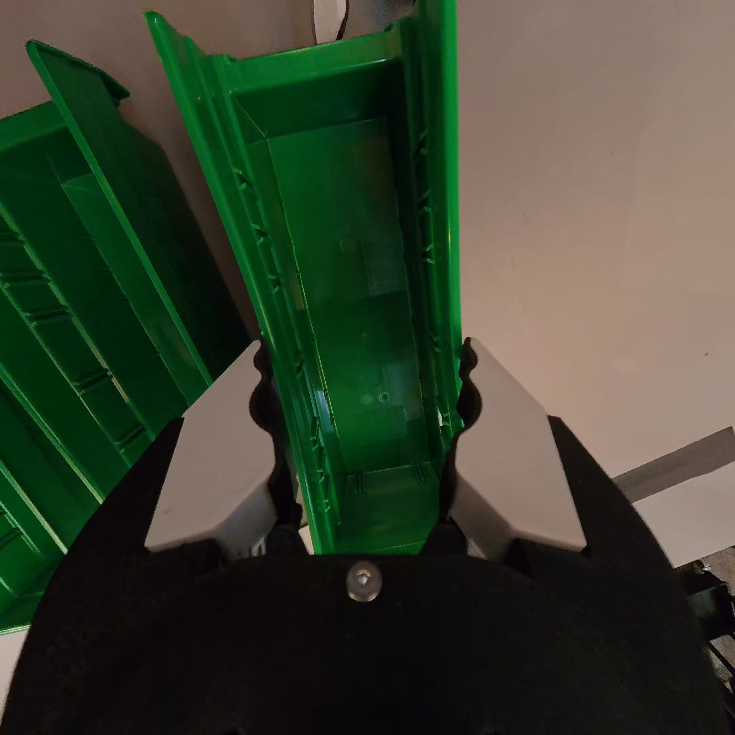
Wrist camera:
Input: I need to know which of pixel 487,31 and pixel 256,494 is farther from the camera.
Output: pixel 487,31
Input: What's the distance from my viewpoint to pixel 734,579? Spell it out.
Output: one hundred forty-three centimetres
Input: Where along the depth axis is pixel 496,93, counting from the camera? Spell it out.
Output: twenty-two centimetres
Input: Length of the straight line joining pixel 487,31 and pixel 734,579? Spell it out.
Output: two hundred thirty-seven centimetres
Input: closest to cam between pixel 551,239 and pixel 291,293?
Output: pixel 291,293
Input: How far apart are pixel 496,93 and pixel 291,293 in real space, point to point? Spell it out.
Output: twenty centimetres
